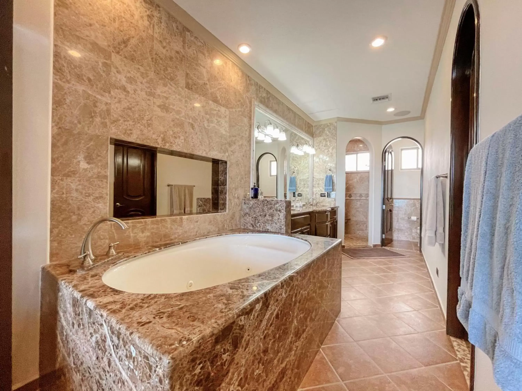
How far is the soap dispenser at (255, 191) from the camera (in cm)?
276.6
